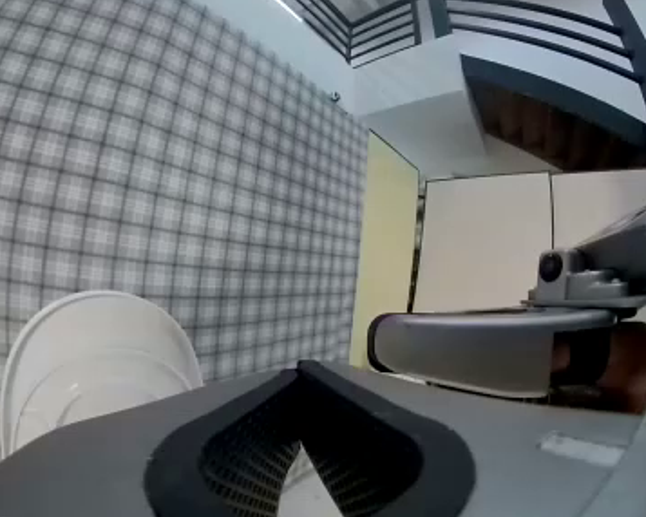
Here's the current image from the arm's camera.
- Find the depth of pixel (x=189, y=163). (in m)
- Roughly 0.62 m.
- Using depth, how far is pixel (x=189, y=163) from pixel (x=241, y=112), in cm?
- Roughly 25 cm.
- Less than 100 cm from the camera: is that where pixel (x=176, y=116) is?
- Yes.
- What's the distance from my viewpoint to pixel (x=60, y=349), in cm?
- Roughly 29 cm.
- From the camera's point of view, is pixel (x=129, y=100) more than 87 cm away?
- No.
